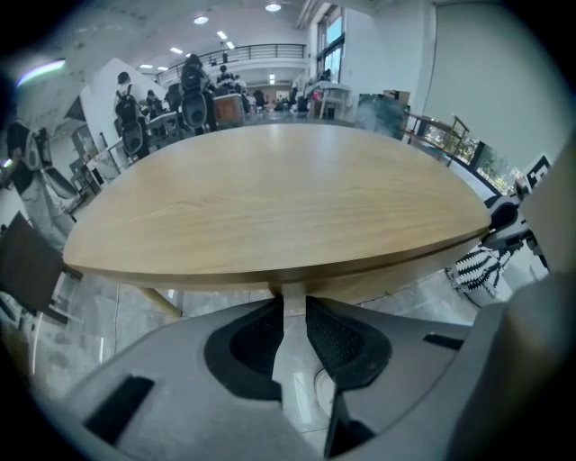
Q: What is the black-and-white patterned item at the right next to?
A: The right side of the wooden table
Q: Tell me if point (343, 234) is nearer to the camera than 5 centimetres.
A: No
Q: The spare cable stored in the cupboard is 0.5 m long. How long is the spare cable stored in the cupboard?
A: 0.5 m
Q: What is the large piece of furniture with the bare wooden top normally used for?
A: It is normally used for putting things on, such as when working or eating.
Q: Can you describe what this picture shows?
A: A wide, rounded wooden table with nothing on it stands in a bright indoor room, with gripper jaws in front and chairs and other furniture in the background.
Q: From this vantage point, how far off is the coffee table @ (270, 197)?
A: About 9.7 centimetres
